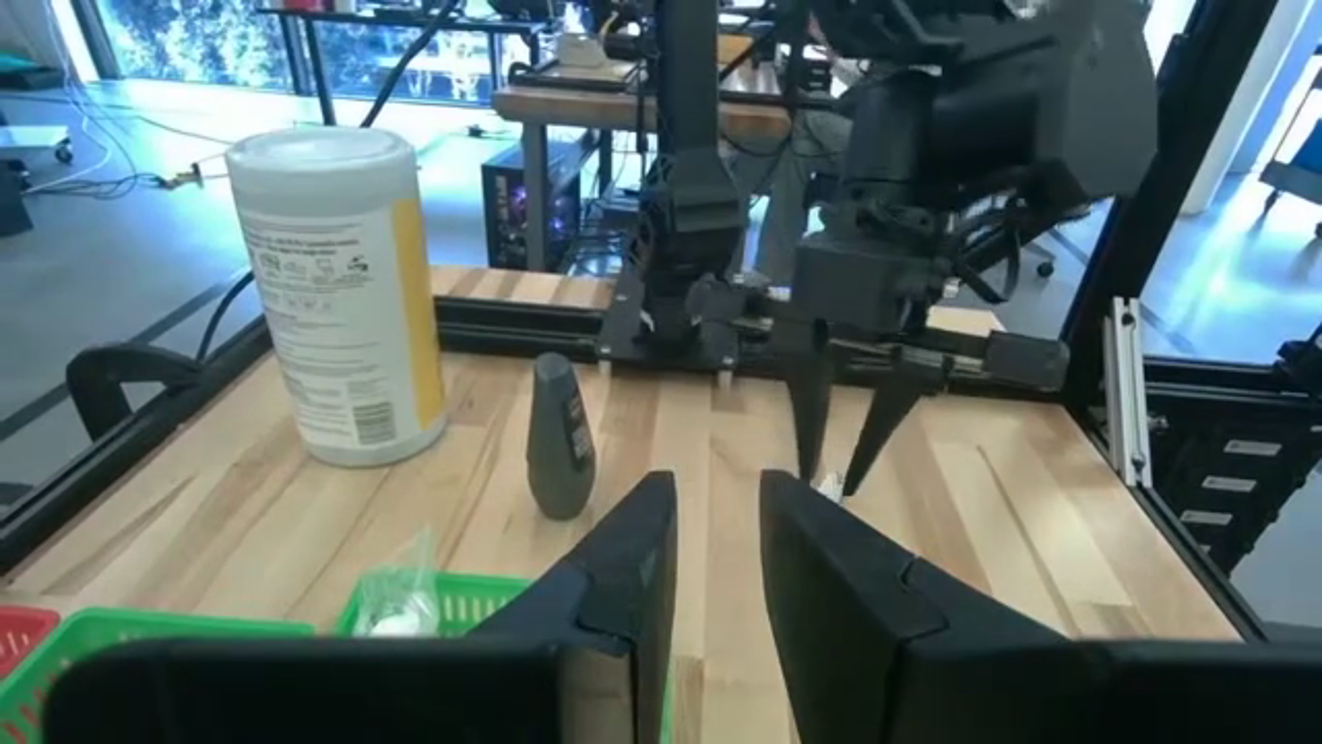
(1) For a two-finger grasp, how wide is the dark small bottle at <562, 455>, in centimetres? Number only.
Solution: 3.7
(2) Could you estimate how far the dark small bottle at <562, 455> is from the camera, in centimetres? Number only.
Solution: 41.3
